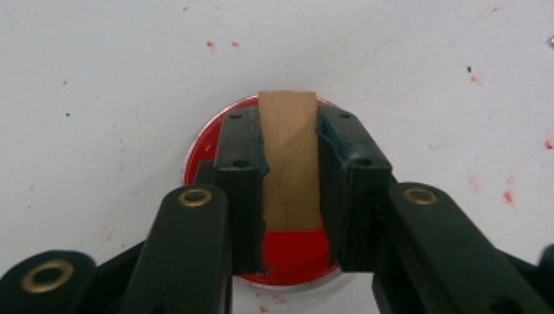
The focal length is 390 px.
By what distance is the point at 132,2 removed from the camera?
0.630ft

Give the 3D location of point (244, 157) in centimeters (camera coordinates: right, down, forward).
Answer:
(-0.7, 0.0, 8.7)

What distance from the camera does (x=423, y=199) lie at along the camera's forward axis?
0.259 feet

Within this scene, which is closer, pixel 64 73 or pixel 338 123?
pixel 338 123

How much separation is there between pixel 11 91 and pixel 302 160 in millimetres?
158

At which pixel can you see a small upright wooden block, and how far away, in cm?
(290, 153), 10.7 cm

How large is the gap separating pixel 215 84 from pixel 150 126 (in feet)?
0.12

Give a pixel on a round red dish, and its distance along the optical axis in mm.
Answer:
(290, 259), 143 mm

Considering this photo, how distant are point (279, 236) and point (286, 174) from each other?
0.05 m

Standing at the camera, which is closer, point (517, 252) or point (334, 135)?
point (334, 135)

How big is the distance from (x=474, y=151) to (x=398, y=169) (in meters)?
0.03

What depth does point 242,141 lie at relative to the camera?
9.5 centimetres

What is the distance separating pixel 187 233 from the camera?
68 millimetres

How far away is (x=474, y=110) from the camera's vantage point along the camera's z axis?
6.70 inches

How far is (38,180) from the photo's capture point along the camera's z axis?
6.67 inches

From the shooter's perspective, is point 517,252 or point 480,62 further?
point 480,62

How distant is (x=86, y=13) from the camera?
0.628 ft

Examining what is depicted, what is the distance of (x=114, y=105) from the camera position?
17.7 cm

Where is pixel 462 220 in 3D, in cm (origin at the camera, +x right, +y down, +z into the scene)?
(3.4, 1.2, 7.2)
